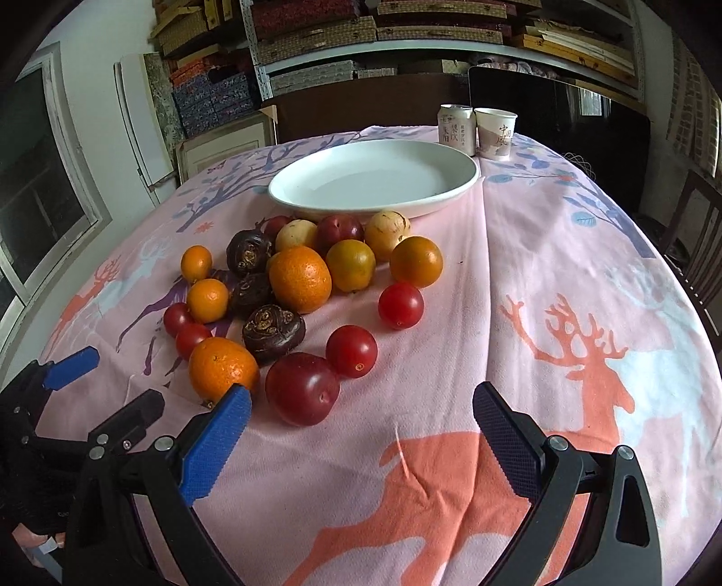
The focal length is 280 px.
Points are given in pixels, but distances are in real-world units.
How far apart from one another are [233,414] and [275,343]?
7.5cm

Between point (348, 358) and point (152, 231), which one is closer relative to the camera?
point (348, 358)

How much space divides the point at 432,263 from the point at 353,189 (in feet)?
0.630

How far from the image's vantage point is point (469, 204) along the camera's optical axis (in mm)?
278

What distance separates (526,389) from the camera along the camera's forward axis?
13.3 centimetres

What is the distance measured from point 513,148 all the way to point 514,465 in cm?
53.8

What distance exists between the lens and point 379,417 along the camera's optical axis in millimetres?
138

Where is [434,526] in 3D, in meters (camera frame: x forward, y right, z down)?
(0.094, 0.032, 0.099)

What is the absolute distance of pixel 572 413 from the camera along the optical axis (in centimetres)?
11.5

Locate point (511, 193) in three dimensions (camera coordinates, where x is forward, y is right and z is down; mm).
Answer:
(283, 180, -138)

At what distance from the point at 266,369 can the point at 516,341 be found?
16.1 cm

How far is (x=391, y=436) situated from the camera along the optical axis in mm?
129

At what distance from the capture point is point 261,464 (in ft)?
0.407

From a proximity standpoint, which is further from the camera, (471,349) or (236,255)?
(236,255)

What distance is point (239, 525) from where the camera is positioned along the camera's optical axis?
0.099 metres

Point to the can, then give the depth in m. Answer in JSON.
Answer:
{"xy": [456, 129], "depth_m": 0.356}

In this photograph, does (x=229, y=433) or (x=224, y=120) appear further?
(x=224, y=120)

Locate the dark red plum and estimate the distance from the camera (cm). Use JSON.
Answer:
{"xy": [302, 389], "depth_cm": 12.6}

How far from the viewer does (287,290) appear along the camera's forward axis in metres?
0.180
